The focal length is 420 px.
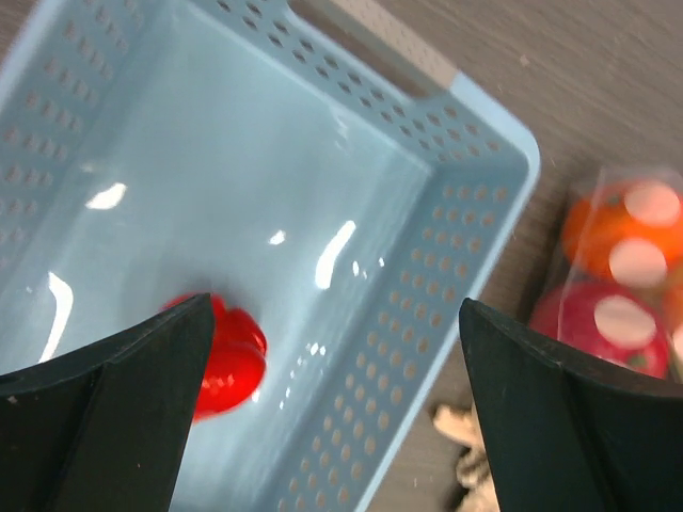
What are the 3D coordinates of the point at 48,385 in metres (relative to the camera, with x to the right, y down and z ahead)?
(-0.049, 0.021, 0.069)

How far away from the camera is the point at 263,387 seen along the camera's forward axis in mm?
266

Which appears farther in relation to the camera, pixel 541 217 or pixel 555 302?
pixel 541 217

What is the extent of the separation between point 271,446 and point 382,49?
242 mm

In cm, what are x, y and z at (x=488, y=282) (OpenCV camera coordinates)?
(10.9, 1.8, 31.0)

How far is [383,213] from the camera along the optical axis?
27.4cm

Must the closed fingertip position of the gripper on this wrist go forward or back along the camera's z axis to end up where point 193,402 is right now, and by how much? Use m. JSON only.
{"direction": "back", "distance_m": 0.020}

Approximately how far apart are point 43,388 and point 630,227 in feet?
0.998

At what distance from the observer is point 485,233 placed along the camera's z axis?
8.47 inches

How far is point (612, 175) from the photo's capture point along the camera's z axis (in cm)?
28.6

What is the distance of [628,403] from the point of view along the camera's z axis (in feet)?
0.204

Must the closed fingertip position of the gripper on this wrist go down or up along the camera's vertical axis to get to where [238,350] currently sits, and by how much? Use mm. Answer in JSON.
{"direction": "down", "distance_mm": 28}

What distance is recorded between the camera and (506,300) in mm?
317

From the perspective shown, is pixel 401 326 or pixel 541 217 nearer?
pixel 401 326

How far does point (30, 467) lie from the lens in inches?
2.51

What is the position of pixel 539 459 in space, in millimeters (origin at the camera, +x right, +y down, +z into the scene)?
(43, 43, 90)

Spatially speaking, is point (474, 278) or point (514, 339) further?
point (474, 278)

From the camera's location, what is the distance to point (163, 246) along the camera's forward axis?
0.236 meters

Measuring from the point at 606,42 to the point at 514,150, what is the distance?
19.1 cm

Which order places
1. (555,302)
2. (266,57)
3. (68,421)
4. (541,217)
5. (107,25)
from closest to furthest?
(68,421) < (107,25) < (266,57) < (555,302) < (541,217)

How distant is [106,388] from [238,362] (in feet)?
0.408

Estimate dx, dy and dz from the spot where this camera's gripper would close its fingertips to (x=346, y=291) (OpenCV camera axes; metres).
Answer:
(0.005, 0.005, 0.125)

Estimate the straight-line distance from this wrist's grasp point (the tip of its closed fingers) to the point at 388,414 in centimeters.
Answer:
9.6

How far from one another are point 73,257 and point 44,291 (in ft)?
0.076

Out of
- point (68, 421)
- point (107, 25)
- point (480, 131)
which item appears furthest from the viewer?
point (480, 131)

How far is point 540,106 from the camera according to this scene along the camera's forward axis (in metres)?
0.303

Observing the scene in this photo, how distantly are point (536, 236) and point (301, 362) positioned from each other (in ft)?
0.653
